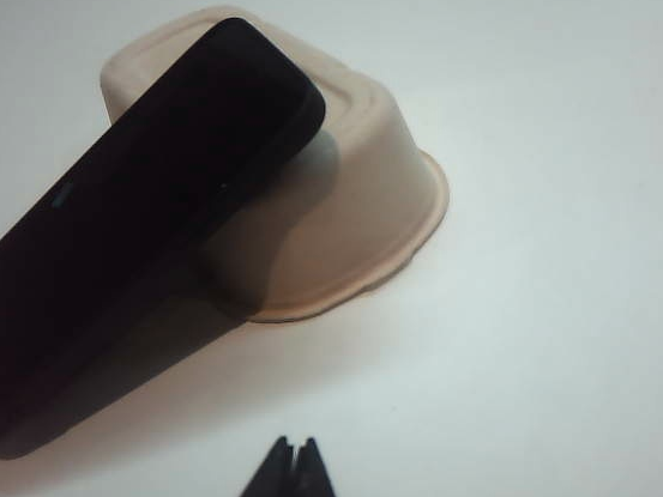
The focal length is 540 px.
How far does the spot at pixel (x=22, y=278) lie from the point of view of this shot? 19.7 cm.
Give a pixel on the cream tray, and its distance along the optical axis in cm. (x=366, y=202), 19.8 cm
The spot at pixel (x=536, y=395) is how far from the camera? 16.7 cm.
